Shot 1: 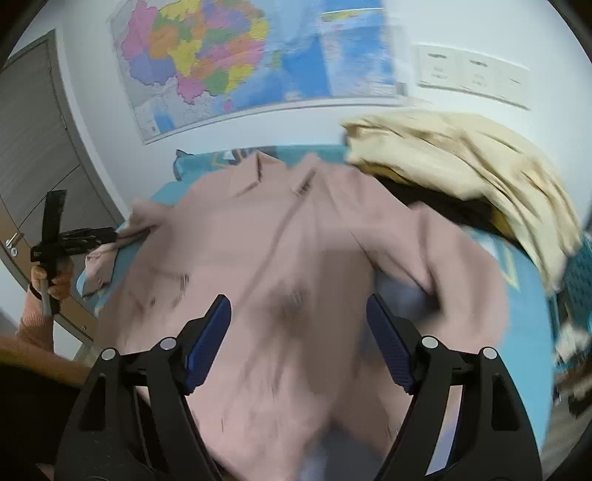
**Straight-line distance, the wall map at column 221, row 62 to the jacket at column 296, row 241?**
19.1 inches

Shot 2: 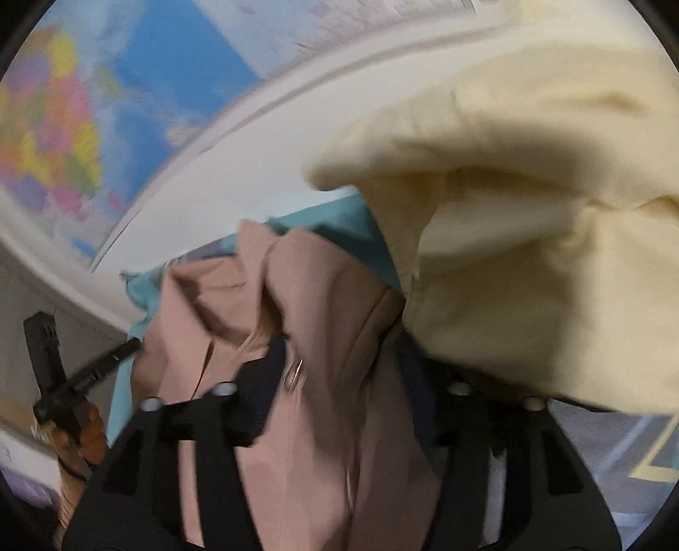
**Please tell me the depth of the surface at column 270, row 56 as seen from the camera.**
3.6 inches or so.

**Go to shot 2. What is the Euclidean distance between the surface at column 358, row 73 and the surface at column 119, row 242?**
It's about 14.5 inches.

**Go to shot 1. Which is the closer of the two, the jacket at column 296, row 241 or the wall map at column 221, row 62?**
The jacket.

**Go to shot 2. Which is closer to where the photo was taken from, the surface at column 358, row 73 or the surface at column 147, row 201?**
The nearer one is the surface at column 358, row 73.

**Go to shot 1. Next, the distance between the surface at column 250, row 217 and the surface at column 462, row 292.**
That's roughly 12.4 inches.

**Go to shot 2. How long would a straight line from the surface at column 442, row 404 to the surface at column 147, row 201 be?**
Just about 10.8 inches.

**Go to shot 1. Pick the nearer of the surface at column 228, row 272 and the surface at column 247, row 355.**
The surface at column 247, row 355 is nearer the lens.

